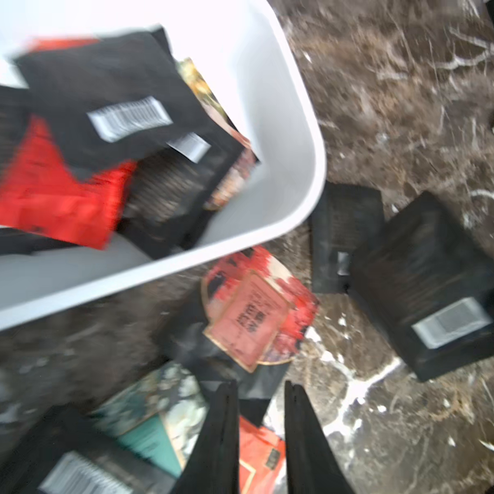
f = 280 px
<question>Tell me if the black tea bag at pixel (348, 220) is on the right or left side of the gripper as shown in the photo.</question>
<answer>right</answer>
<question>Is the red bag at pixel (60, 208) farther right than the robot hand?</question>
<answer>No</answer>
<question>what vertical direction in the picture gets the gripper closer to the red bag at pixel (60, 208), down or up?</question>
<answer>up</answer>
